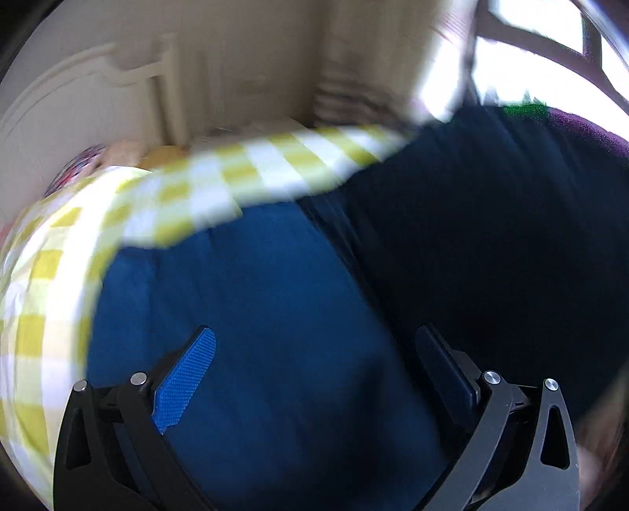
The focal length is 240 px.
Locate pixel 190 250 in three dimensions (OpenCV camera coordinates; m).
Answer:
(-0.130, -0.010, 0.227)

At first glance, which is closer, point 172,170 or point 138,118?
point 172,170

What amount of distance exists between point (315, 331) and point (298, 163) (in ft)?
0.99

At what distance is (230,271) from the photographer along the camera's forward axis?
21.0 cm

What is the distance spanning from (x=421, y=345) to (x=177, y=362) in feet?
0.34

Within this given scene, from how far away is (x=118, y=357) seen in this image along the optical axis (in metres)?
0.14

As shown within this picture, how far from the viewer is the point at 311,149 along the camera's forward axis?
43.2 centimetres

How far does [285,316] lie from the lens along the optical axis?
0.18 m

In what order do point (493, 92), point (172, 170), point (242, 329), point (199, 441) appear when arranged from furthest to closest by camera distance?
point (493, 92), point (172, 170), point (242, 329), point (199, 441)

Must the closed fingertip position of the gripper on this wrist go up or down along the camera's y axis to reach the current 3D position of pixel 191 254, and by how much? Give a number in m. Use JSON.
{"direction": "up", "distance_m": 0.041}

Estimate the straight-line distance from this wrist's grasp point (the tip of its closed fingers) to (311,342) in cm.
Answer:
5.0

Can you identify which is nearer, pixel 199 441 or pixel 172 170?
pixel 199 441

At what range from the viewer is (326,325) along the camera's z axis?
0.602 feet

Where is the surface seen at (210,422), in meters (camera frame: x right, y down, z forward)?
(-0.072, 0.109, 0.126)

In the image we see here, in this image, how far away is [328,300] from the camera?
7.83 inches

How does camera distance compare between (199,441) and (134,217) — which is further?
(134,217)

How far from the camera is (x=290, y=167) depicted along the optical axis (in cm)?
37.8

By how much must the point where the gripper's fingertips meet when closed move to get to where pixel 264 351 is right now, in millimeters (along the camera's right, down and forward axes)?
(-38, 31, 35)

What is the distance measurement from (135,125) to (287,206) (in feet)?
3.31

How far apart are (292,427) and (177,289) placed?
0.15 meters

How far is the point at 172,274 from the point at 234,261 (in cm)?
6.6

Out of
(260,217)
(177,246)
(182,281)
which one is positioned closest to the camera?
(182,281)

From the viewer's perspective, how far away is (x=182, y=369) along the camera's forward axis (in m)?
0.07

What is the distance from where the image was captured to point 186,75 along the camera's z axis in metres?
0.69

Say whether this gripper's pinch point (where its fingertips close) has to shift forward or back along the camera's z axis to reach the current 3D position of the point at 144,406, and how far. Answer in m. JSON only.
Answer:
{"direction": "back", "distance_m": 0.083}

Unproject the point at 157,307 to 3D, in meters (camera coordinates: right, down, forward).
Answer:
(-0.144, 0.043, 0.182)
